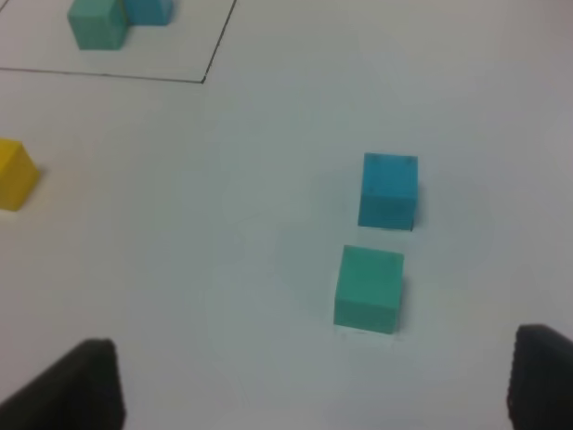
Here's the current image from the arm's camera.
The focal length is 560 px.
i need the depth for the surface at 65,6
628 mm
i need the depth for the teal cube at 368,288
358 mm
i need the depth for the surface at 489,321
383 mm
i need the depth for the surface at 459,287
400 mm
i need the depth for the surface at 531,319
384 mm
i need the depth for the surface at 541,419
105 mm
